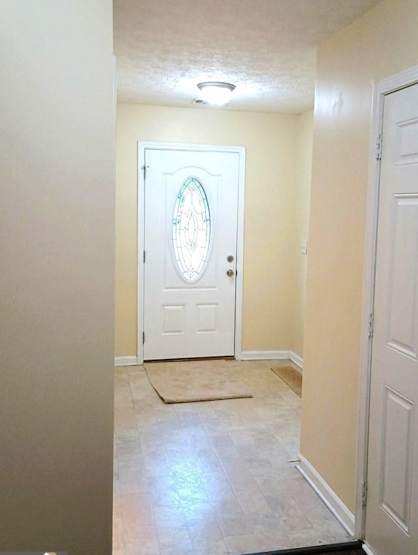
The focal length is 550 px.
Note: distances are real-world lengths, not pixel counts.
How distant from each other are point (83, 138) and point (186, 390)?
2.98 m

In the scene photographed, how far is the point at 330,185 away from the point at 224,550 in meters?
1.81

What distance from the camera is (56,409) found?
197 cm

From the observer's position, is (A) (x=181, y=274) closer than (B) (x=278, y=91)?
No

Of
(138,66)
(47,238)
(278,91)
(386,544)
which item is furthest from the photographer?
(278,91)

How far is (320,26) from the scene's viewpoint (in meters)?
2.62

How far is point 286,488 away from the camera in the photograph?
302cm

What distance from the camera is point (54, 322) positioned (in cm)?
193

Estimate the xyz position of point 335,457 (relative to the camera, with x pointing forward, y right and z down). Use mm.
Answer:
(2782, 637, 904)

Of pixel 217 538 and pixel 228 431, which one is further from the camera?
pixel 228 431

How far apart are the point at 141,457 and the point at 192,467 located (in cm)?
33

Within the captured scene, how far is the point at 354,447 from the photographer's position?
8.51 feet

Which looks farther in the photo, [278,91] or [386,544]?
[278,91]

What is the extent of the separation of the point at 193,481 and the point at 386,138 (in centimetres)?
205

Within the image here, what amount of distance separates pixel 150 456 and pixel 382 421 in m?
1.55

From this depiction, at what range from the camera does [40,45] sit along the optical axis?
181 centimetres

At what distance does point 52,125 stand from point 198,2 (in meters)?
0.99

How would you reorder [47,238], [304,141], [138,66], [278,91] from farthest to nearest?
[304,141], [278,91], [138,66], [47,238]

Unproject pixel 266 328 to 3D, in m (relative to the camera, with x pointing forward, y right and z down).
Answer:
(5.48, 0.58, 0.51)

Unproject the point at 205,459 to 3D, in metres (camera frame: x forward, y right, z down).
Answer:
(3.33, -0.02, 1.10)

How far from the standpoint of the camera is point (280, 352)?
552 cm

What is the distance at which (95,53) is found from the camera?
188 centimetres

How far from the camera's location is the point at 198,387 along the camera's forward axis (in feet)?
15.1
